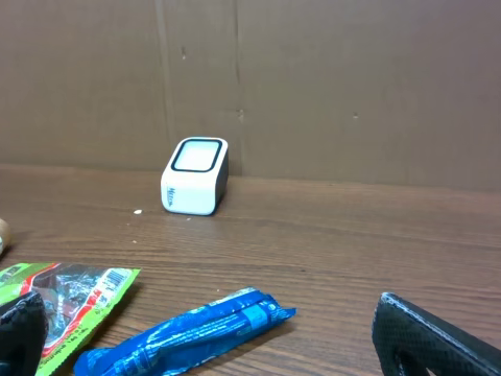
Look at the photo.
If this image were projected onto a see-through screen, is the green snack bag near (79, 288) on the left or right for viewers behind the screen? right
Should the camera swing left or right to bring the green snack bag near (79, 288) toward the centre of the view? left
